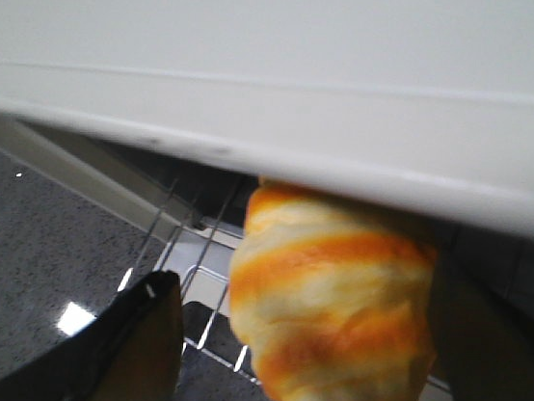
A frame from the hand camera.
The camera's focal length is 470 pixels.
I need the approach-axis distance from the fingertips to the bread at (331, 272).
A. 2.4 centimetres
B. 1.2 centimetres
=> A.
